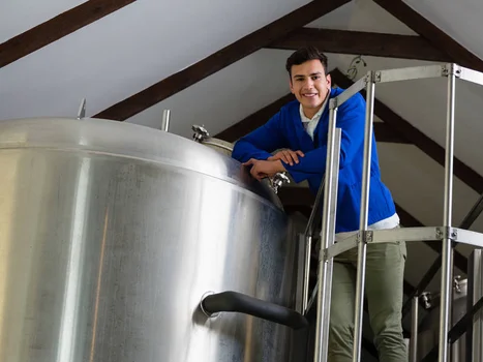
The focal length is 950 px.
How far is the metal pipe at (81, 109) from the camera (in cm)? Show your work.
Opposite edges: (85, 98), (80, 119)
Real size ≈ 8.5 cm
Apparent size = √((85 − 80)² + (119 − 98)²) = 22 px
Depth = focal length × real size ÷ apparent size = 950 × 8.5 ÷ 22 = 367.0 cm
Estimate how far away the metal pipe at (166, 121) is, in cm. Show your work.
Opposite edges: (167, 109), (164, 131)
Real size ≈ 9.8 cm
Apparent size = √((167 − 164)² + (131 − 109)²) = 22 px
Depth = focal length × real size ÷ apparent size = 950 × 9.8 ÷ 22 = 423.2 cm
